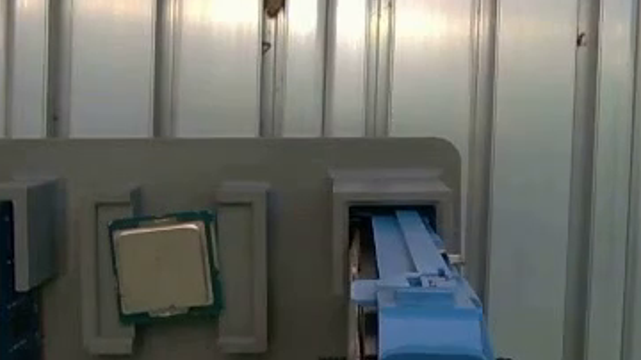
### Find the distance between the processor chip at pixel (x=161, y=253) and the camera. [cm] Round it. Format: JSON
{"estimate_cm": 25}

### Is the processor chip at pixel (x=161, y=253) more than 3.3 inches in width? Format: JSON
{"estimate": false}

